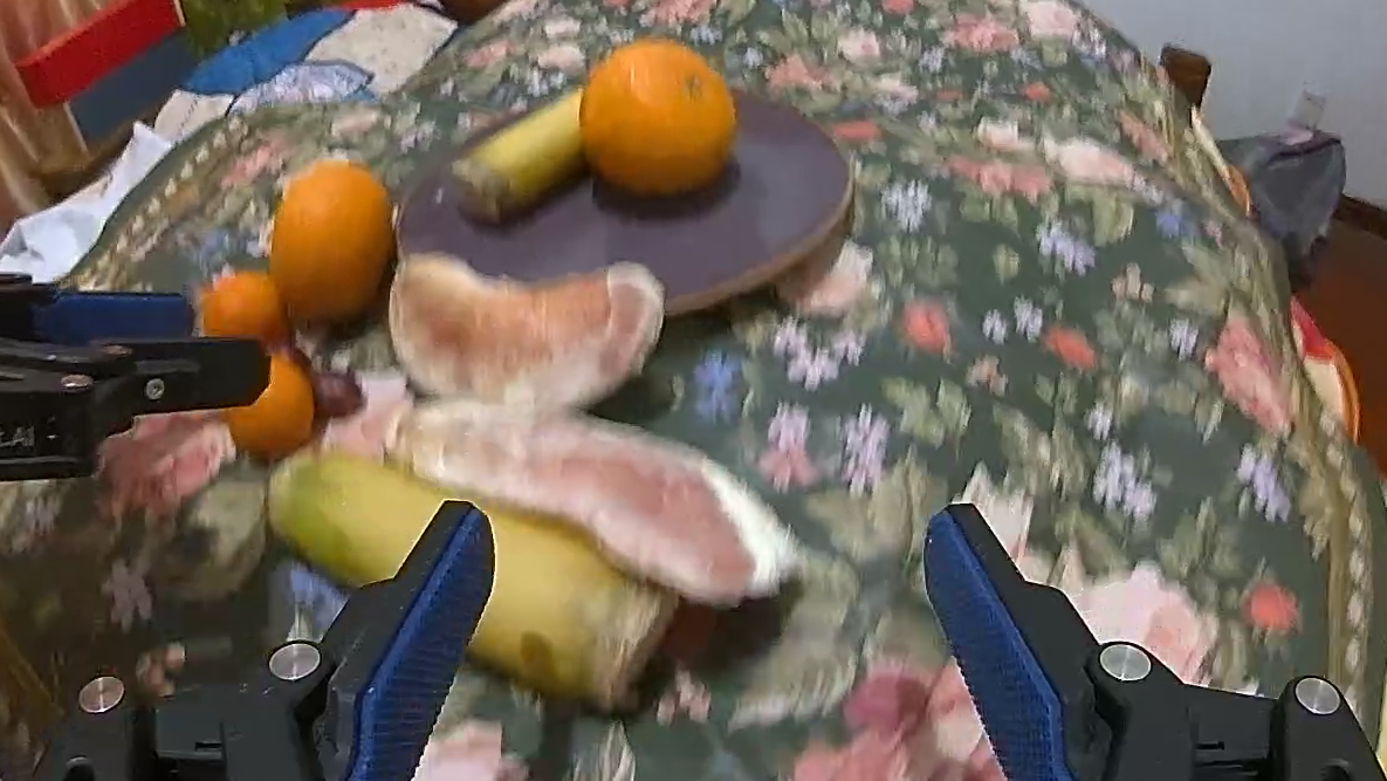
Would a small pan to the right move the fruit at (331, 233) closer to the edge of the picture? Yes.
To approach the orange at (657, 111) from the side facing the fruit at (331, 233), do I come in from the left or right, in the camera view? Left.
